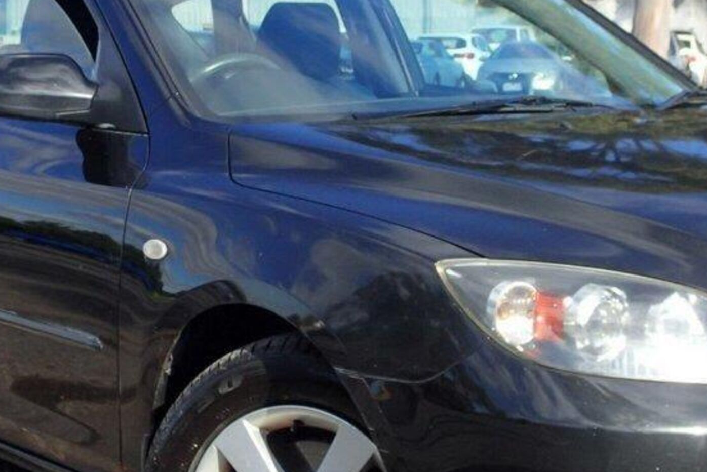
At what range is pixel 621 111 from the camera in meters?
4.27

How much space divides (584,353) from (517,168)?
1.99ft

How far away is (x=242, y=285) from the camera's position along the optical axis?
3416mm

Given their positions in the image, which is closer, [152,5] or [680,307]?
[680,307]

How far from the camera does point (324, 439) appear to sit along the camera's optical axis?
3.35 m

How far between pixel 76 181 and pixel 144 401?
56 centimetres

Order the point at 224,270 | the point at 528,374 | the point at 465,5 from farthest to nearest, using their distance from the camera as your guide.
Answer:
the point at 465,5 > the point at 224,270 > the point at 528,374

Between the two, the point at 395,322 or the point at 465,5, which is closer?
the point at 395,322

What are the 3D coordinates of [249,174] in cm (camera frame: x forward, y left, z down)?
(358, 22, -13)

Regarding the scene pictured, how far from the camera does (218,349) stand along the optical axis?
364cm

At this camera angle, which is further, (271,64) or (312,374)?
(271,64)

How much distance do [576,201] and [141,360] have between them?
104 cm

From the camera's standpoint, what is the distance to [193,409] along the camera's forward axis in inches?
136

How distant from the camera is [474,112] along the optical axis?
159 inches

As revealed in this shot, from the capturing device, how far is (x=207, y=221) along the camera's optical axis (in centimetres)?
355

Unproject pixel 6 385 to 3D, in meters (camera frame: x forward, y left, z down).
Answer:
(4.17, 0.84, 0.36)

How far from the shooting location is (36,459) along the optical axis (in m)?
4.16

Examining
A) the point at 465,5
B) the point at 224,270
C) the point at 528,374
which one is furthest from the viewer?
the point at 465,5

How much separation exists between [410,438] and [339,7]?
161 cm

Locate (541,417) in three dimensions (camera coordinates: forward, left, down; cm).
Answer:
(291, -32, 31)

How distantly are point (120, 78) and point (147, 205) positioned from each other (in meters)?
0.40

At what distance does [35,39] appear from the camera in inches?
172

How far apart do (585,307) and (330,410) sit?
0.57m
